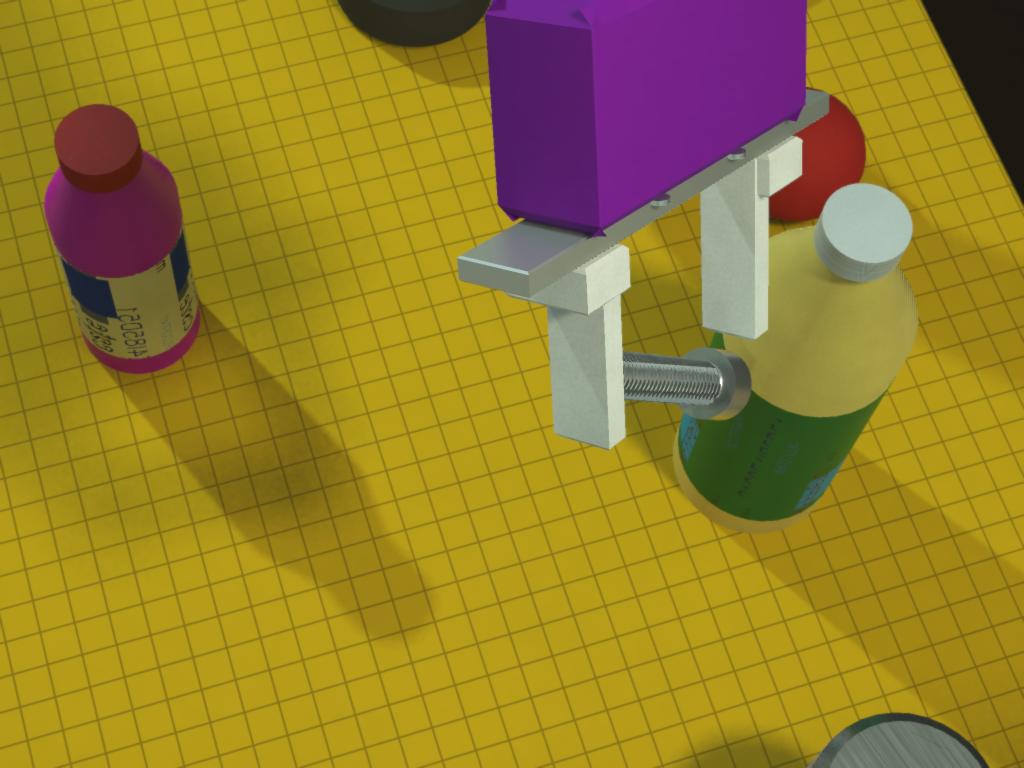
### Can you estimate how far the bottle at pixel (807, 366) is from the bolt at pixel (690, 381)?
Best guess: 19.0cm.

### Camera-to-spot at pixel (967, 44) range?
About 161.3cm from the camera.

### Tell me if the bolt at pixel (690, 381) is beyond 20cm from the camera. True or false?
True

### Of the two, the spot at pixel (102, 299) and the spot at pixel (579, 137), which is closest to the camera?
The spot at pixel (579, 137) is the nearer one.

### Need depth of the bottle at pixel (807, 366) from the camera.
It's about 64.1cm away.

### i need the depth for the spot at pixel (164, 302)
73.9cm or so.

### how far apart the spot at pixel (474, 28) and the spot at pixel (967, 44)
Roughly 85.9cm.

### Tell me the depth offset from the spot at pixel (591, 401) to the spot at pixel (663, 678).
I'd say 31.7cm.

